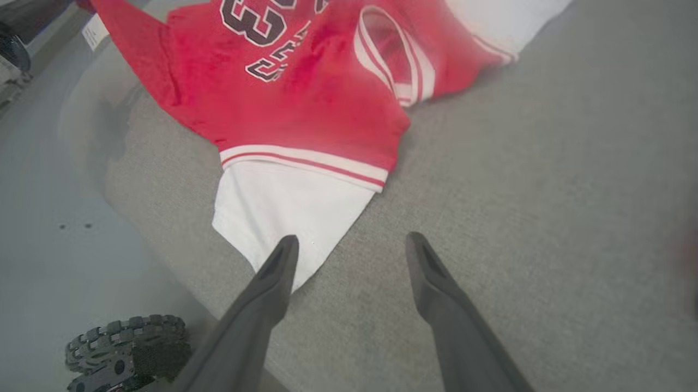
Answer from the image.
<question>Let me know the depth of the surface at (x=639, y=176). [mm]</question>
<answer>148 millimeters.</answer>
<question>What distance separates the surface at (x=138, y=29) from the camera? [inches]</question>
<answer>11.2 inches.</answer>
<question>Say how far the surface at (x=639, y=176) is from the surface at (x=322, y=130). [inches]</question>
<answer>8.0 inches.</answer>
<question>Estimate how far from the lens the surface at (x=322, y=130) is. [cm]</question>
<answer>21.6 centimeters.</answer>
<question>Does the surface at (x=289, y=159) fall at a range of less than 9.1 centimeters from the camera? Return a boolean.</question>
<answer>False</answer>
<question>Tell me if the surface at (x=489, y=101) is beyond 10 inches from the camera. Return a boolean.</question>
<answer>False</answer>
